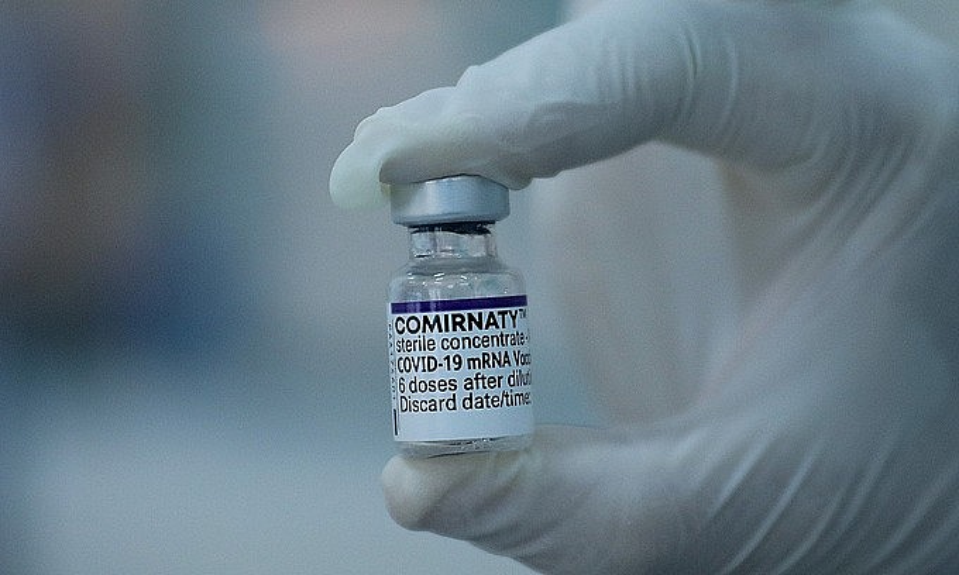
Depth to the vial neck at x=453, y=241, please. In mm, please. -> 224 millimeters
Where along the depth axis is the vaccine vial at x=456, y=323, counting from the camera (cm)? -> 20.7 centimeters
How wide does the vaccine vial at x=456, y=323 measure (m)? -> 0.016 meters
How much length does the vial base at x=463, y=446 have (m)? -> 0.016 meters
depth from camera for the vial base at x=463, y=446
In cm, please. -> 21.9 centimeters
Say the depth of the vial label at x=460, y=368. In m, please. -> 0.207 meters
